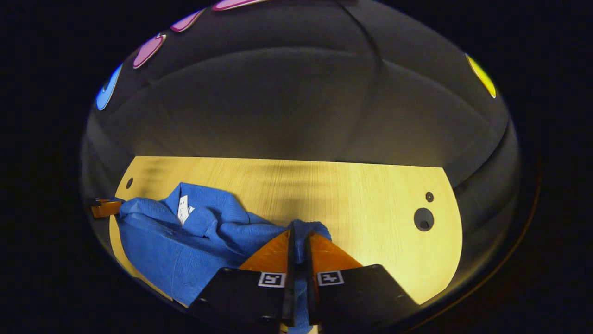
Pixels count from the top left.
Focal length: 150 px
Say which is nearer to the lens: the point at column 320, row 210 or the point at column 332, row 165. Answer in a sentence.
=> Looking at the point at column 320, row 210 and the point at column 332, row 165, the camera sits closer to the point at column 320, row 210.
The point at column 214, row 205 is how far from the camera? Roughly is fine. Answer in a sentence.
=> The distance from the camera to the point at column 214, row 205 comes out to 231 mm.
Would you say the point at column 292, row 139 sits under 510 mm away from the camera?
=> yes
please estimate depth for the point at column 217, row 218
Roughly is fine. Answer in a sentence.
=> From where the picture was taken, the point at column 217, row 218 is about 209 mm away.
Tell me how far into the scene the point at column 318, row 64 sits, measured from the camera. Roughly is fine. Answer in a sentence.
=> The image puts the point at column 318, row 64 at a depth of 138 mm.
Now find how far the point at column 214, row 205 is from the point at column 318, row 64. Roughly is fine. Answer in a sentence.
=> distance from the point at column 318, row 64 to the point at column 214, row 205 is roughly 296 mm
